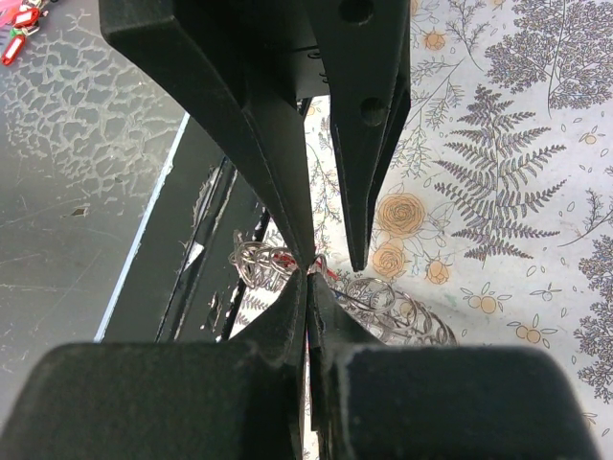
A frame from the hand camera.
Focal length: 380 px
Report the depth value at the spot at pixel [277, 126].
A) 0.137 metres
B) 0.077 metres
A)
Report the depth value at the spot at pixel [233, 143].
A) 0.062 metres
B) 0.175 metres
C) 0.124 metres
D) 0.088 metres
C)
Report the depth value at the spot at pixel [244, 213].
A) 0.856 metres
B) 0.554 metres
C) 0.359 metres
C)
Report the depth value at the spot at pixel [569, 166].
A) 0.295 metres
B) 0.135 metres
A)
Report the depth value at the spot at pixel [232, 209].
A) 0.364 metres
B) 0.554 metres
A)
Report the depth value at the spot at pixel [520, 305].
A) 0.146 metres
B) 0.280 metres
B)
